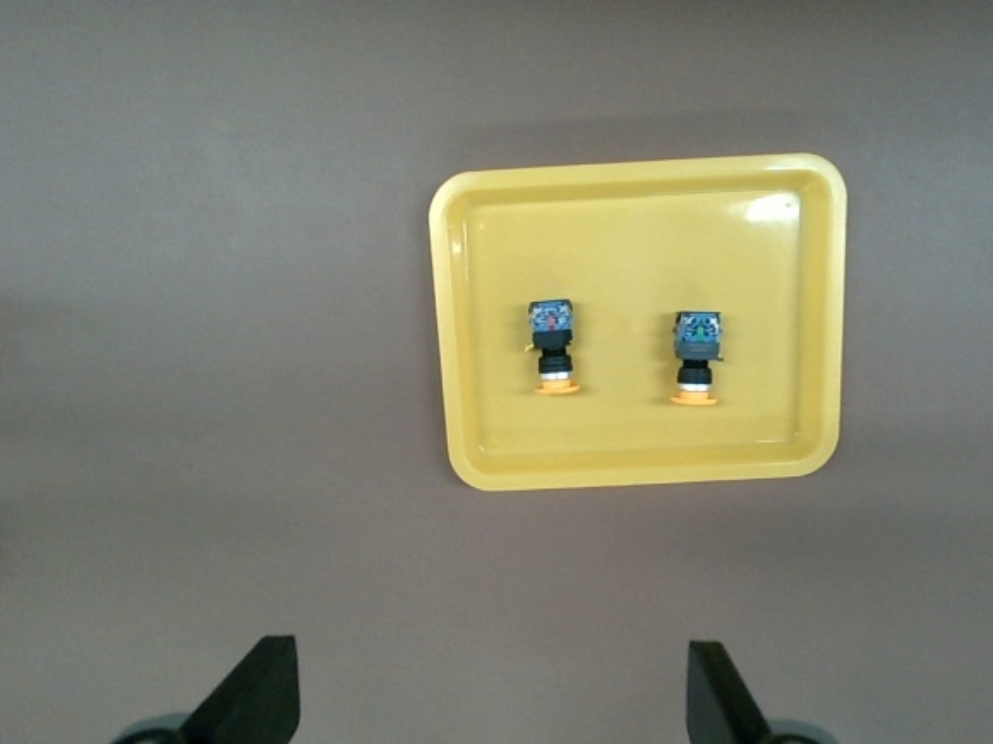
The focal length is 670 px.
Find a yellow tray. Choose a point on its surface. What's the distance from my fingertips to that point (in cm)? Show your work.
Where the fingertips would meet: pixel (499, 655), depth ~ 16.4 cm
Yellow tray: pixel (489, 448), depth ~ 59.8 cm
Forward = object depth - fingertip depth = 59.8 - 16.4 = 43.4 cm
Right of the fingertips ~ -3.7 cm
Down from the fingertips ~ -2.9 cm
Total distance = sqrt(forward**2 + right**2 + down**2) = sqrt(43.4**2 + (-3.7)**2 + (-2.9)**2) = 43.7 cm
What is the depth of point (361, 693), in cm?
64.3
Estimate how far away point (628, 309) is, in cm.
57.0
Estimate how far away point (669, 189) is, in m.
0.54
